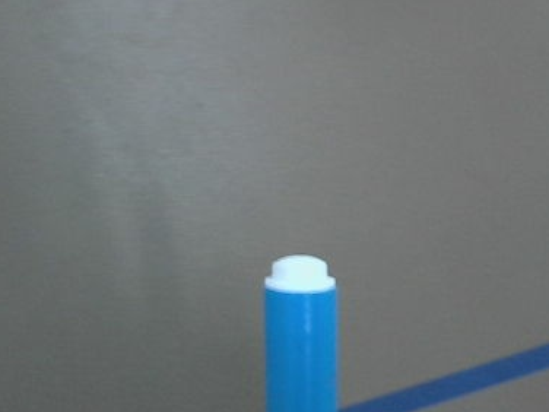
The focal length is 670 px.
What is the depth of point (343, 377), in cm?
29.4
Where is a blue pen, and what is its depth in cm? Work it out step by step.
Pixel: (298, 287)
Edges: (267, 382), (335, 382)
Apparent size = 335 − 267 = 68 px
Actual size ≈ 1.4 cm
Distance from the camera = focal length × actual size / apparent size = 670 × 1.4 / 68 = 13.8 cm
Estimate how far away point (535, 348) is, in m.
0.305
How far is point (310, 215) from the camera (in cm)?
32.6
